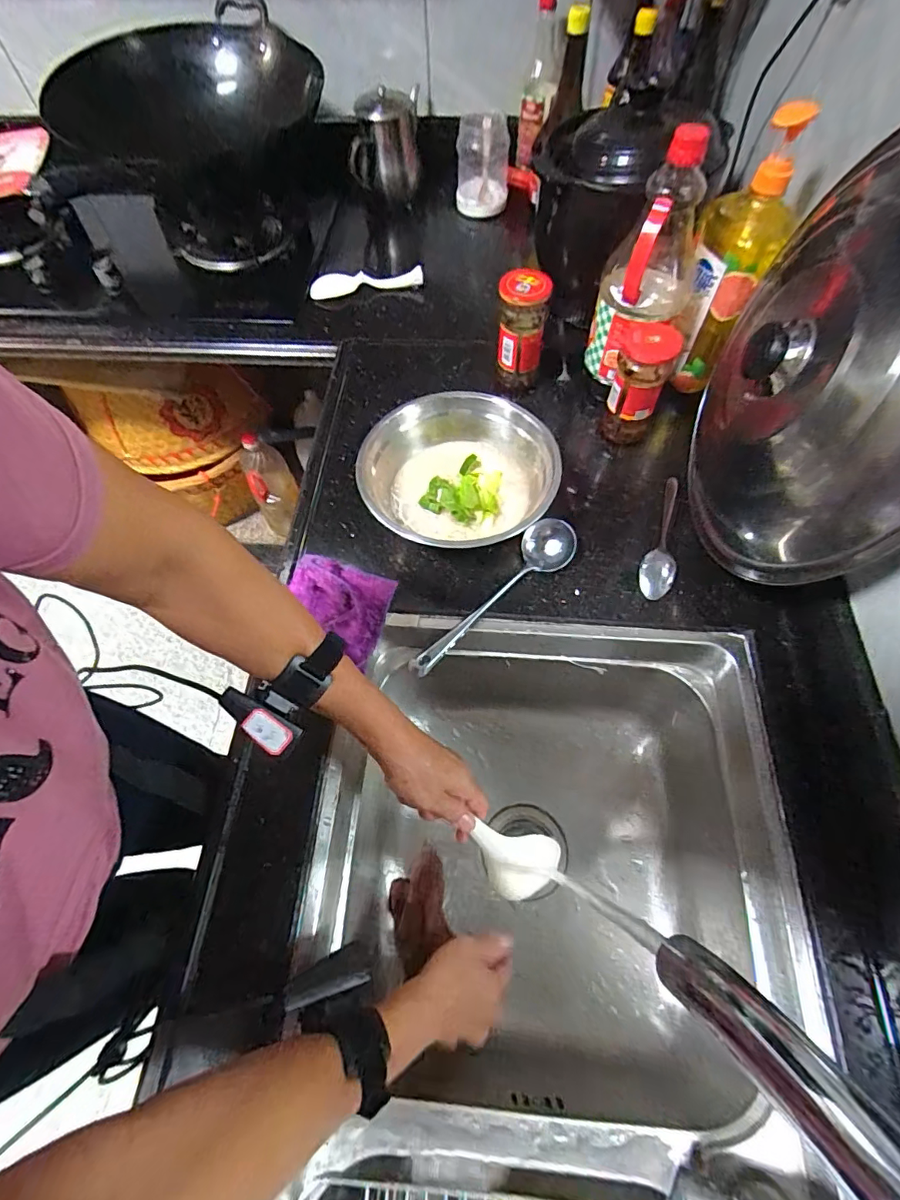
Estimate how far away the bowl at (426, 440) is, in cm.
61.9
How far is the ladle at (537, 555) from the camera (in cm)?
56.7
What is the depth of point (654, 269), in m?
0.554
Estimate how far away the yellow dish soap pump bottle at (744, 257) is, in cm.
61.7
